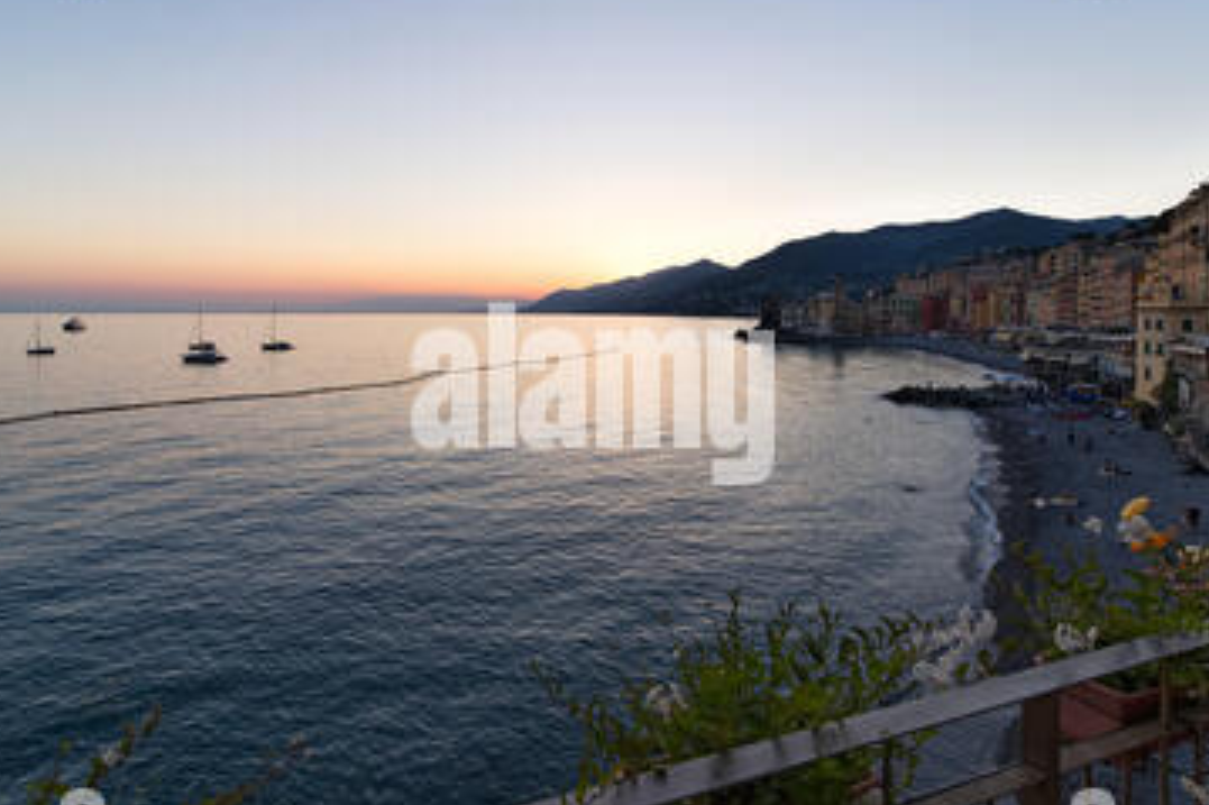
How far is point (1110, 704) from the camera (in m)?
3.00
